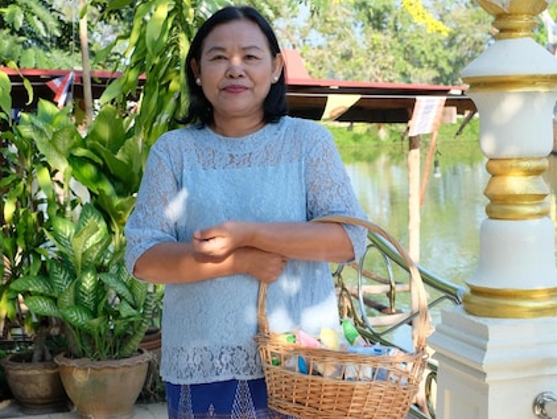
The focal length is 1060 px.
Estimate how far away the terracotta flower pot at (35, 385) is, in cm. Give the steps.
Endpoints: (24, 351), (45, 413)
Physical span: about 30.1 cm
Span in the image = sqrt((45 - 24)^2 + (413 - 351)^2) = 65 px
Depth = focal length * physical span / span in the image = 1060 * 30.1 / 65 = 490.9 cm
